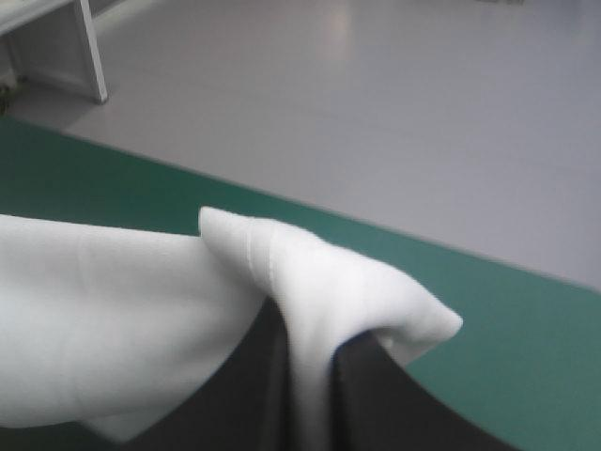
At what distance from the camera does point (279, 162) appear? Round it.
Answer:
8 feet
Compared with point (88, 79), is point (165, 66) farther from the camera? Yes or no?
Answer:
Yes
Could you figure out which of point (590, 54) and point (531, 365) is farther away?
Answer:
Point (590, 54)
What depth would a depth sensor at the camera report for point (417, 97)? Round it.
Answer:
10 feet
